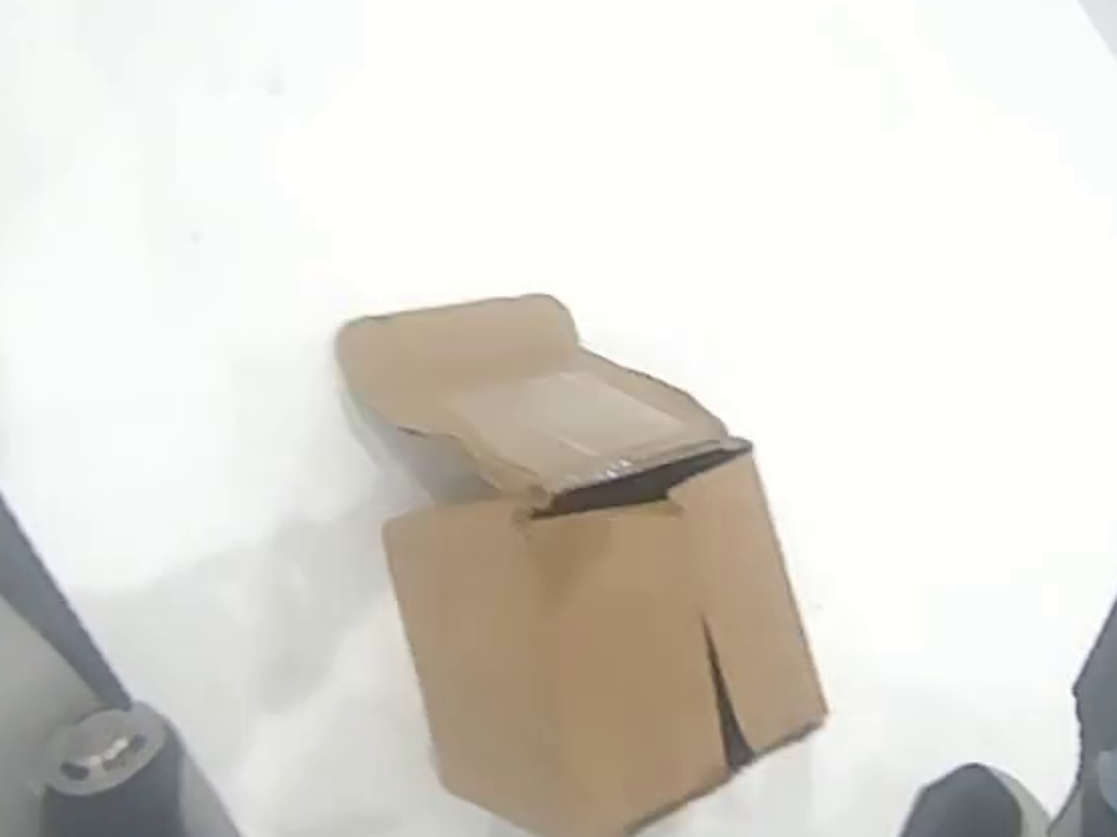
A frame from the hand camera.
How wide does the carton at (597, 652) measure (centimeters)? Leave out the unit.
10.4

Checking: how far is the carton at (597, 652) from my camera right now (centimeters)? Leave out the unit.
22.1

